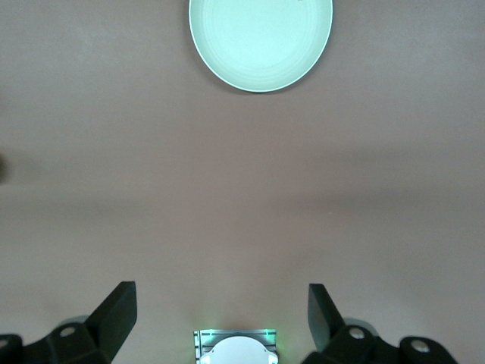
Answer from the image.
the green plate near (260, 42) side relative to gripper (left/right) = right
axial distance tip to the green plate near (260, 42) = 13.8 inches
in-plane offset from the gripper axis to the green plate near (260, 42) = 1.6 inches right, 10.0 inches up
